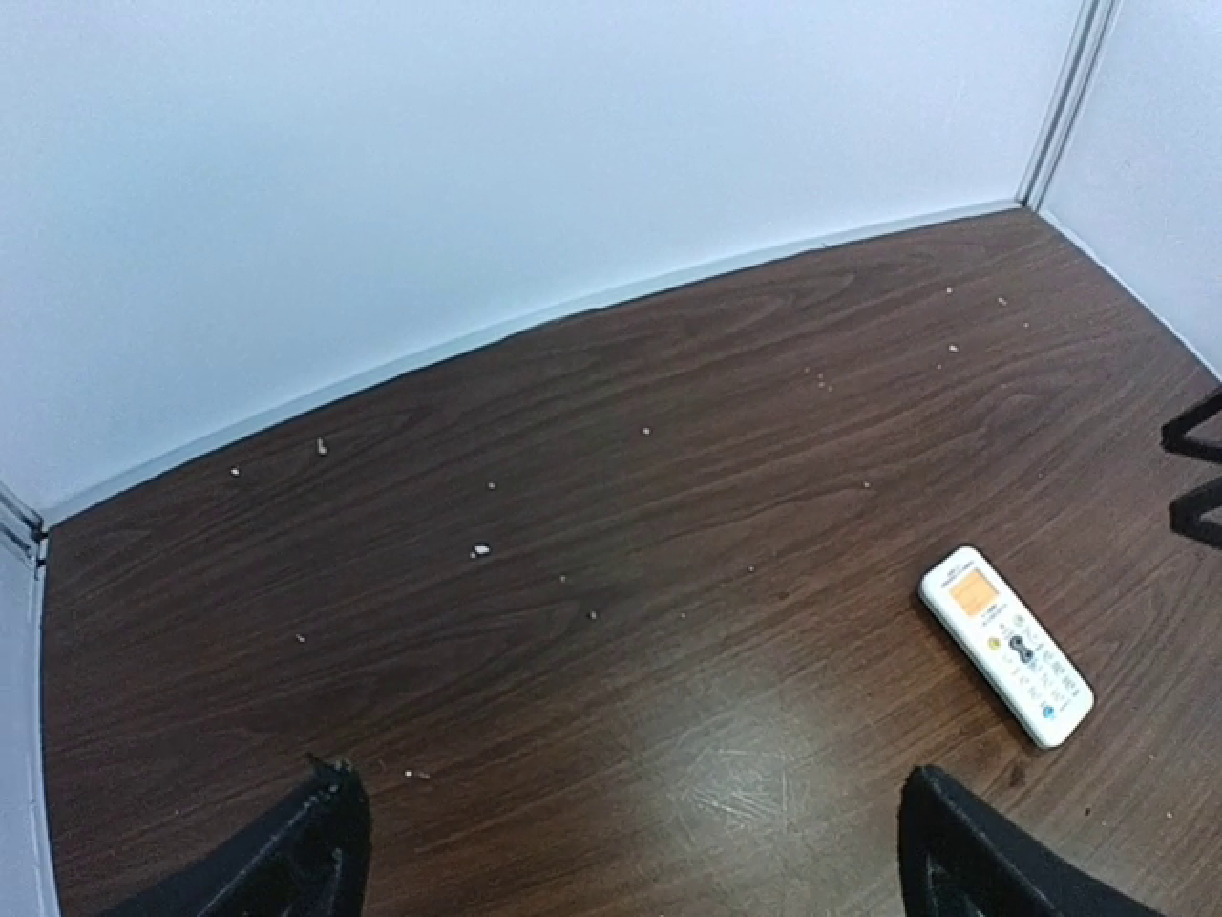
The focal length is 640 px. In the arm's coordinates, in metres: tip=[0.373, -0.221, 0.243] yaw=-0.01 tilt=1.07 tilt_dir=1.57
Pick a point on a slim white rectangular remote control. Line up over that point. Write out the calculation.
Slim white rectangular remote control: pixel (969, 597)
Spot straight below the gripper: (639, 868)
Offset right in the image ~ 0.196 m
Offset up in the image ~ 0.136 m
Image right, in the arm's axes = (cos(yaw), sin(yaw)) = (cos(-0.01), sin(-0.01)) = (1.000, -0.010)
Image up, in the arm's axes = (-sin(yaw), cos(yaw)) = (0.010, 1.000)
Move = offset right * image right + offset up * image up = 0.196 * (1.000, -0.010) + 0.136 * (0.010, 1.000) = (0.197, 0.134) m
Goal = tip + move = (0.373, -0.221) + (0.197, 0.134) = (0.570, -0.087) m
Length of the move = sqrt(0.197**2 + 0.134**2) = 0.238 m
Already lined up (within 0.02 m)? 0.238 >= 0.02, so no
